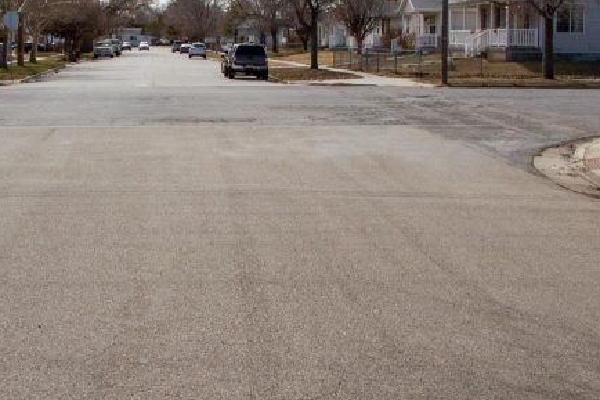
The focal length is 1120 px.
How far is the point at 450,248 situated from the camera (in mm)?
9854

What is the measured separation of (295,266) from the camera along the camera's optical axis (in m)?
8.84

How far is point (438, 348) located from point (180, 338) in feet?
4.88

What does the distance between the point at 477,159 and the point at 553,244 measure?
7.20 meters

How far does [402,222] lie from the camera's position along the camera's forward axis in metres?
11.2

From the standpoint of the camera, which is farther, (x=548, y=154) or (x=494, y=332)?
(x=548, y=154)

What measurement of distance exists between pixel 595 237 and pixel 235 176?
5.01 metres

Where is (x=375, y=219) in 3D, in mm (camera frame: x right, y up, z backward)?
(731, -185, -11304)

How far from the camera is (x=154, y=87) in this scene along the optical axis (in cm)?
3799

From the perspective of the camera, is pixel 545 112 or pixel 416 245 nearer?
pixel 416 245

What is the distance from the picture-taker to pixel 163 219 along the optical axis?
10917mm

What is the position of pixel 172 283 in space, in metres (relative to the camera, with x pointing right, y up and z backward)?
(-0.93, -0.60, -8.10)

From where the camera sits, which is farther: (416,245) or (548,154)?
(548,154)

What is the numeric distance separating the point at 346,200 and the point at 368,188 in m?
1.05

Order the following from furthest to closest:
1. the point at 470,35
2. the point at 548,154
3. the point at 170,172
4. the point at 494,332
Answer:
the point at 470,35, the point at 548,154, the point at 170,172, the point at 494,332

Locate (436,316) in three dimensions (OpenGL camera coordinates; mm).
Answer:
(857, -737, -7393)

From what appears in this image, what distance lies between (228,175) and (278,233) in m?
4.29

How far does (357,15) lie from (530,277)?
72.9 metres

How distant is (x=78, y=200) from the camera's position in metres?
12.0

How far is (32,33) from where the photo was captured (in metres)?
68.1

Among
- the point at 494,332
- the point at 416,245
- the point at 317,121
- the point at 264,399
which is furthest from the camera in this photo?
the point at 317,121

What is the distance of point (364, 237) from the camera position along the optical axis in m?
10.2

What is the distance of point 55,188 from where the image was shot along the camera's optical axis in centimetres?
1286
